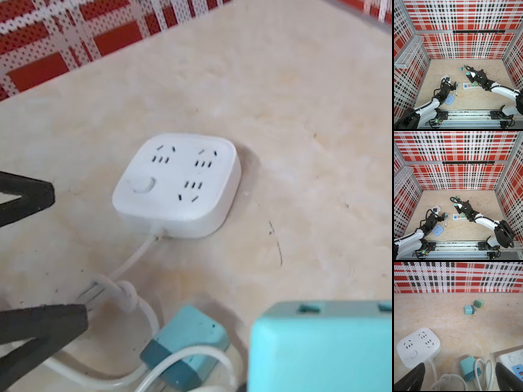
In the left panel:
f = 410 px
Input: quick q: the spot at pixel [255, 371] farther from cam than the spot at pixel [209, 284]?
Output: no
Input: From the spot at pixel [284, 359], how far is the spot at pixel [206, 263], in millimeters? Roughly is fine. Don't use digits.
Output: two hundred ninety-eight millimetres
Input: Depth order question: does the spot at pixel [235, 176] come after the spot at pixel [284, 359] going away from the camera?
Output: yes
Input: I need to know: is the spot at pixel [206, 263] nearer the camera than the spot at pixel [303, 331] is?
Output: no
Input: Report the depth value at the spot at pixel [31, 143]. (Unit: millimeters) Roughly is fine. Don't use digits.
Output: five hundred thirty-five millimetres
